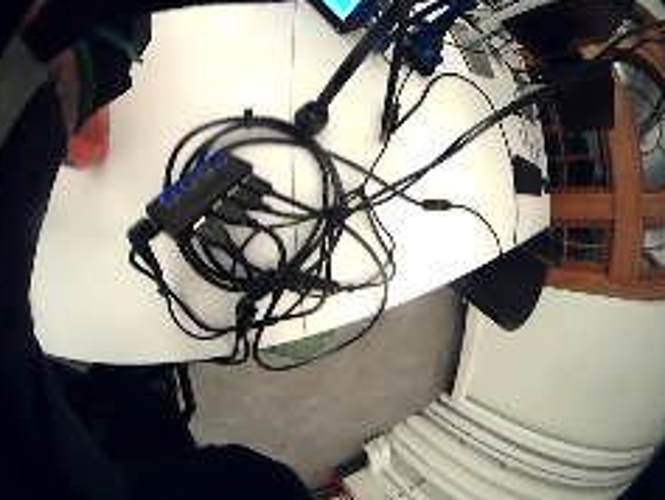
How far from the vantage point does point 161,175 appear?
149 millimetres

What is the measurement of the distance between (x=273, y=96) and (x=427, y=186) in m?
0.230

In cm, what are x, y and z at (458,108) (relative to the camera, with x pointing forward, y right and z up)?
(27.7, 21.8, 24.2)

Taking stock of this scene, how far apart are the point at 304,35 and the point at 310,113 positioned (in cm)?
12.8

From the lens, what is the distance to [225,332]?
0.631 feet

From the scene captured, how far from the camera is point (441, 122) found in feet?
0.875

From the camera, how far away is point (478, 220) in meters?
0.317

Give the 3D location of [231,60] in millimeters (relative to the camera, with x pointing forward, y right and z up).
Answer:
(151, -108, 189)

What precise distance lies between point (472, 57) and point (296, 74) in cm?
41.0

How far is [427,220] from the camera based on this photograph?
0.917ft

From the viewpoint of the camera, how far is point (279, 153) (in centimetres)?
19.4

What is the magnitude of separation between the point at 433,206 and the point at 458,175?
0.095m

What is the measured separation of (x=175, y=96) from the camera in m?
0.139

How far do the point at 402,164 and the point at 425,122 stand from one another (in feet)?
0.290

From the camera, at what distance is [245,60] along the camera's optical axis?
0.156 metres

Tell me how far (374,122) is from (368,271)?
7.19 inches

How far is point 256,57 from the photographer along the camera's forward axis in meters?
0.160

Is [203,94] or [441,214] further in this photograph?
[441,214]

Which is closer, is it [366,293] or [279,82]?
[279,82]

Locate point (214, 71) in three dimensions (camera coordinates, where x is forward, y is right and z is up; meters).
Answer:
(0.148, -0.122, 0.172)
